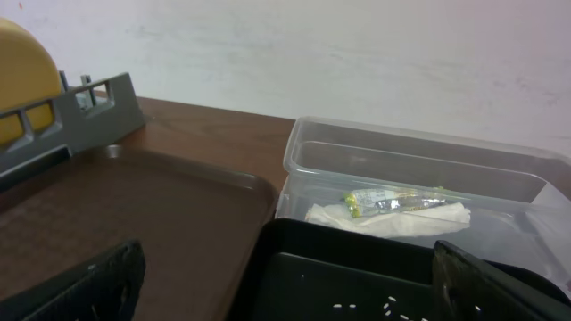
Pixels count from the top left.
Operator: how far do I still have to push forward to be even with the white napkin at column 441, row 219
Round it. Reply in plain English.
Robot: 21 cm more.
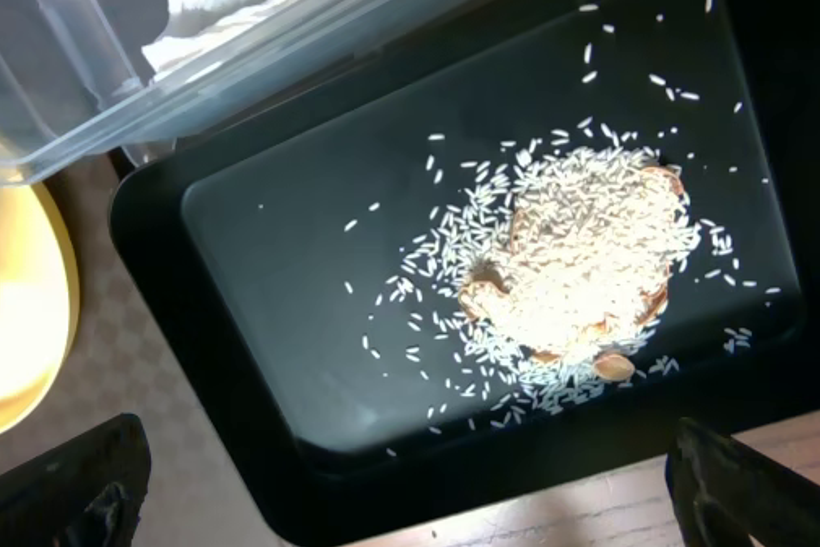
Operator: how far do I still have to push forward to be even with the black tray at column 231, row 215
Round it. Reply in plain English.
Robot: 16 cm more.
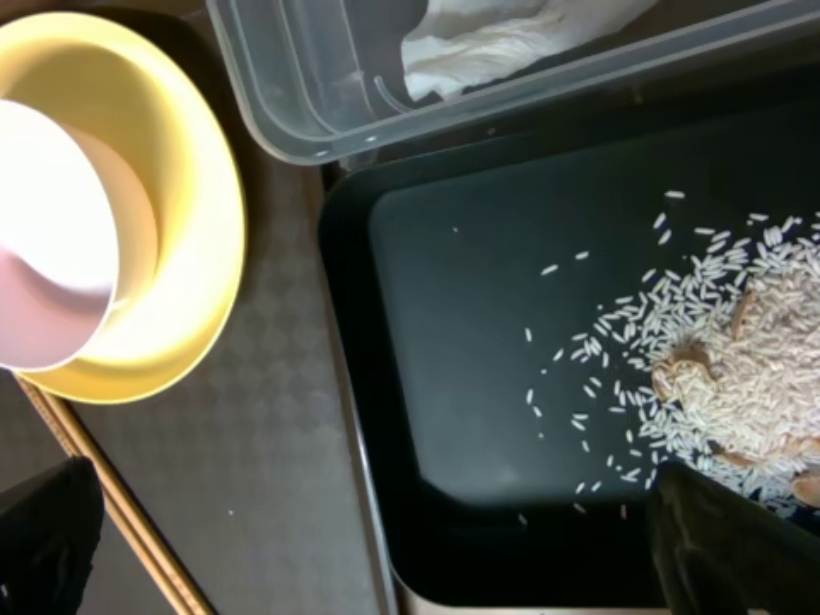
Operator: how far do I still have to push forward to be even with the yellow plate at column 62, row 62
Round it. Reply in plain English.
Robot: 22 cm more.
